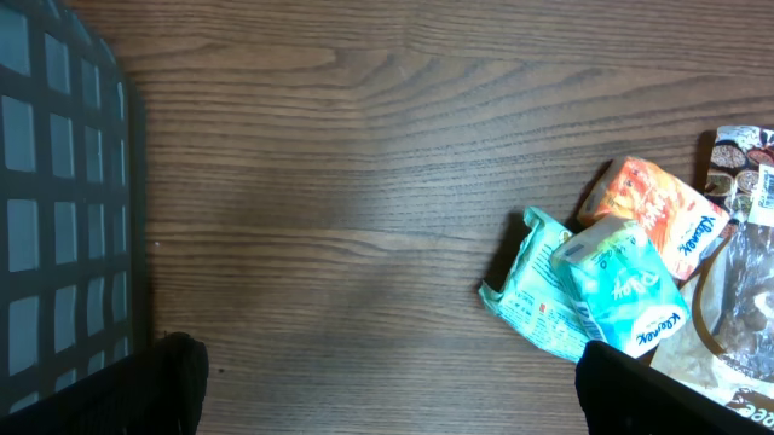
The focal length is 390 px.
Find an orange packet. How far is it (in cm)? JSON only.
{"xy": [637, 192], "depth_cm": 25.1}
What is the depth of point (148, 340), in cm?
25.9
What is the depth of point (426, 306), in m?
0.270
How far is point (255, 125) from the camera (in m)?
0.264
